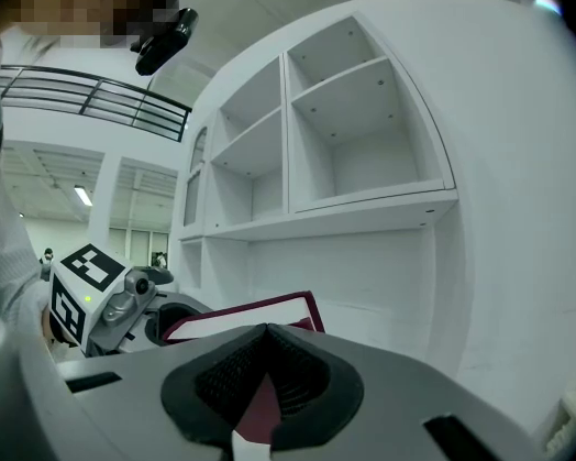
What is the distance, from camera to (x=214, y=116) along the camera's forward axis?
26.67 inches

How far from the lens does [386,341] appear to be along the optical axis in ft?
1.259

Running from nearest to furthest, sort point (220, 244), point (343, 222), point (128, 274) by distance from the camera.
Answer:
point (128, 274)
point (343, 222)
point (220, 244)

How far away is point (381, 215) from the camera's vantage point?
28.5 cm

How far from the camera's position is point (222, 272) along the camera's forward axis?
2.064ft

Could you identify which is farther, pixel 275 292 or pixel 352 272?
pixel 275 292

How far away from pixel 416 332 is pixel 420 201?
14.69 inches

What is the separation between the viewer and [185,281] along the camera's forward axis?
737mm

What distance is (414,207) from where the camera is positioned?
0.745 feet

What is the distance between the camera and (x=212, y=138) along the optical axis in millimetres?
654

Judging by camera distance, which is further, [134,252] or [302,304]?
[134,252]

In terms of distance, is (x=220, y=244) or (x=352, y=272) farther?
(x=220, y=244)

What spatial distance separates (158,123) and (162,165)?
0.826 m

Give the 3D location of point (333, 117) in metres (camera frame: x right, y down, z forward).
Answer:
(0.135, -0.324, 0.430)

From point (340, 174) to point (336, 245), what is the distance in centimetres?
23.5

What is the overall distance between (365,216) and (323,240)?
26.6 cm

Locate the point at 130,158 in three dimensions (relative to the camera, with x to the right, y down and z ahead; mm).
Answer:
(-1905, -942, 1464)

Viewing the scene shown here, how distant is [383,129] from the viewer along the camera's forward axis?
1.484 ft

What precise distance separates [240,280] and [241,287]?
0.122 feet

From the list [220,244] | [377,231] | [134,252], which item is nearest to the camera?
[377,231]

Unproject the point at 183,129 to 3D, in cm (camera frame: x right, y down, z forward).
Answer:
(-160.3, -164.3, 213.2)

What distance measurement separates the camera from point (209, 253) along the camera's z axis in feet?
1.947

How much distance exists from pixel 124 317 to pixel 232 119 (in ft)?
3.026
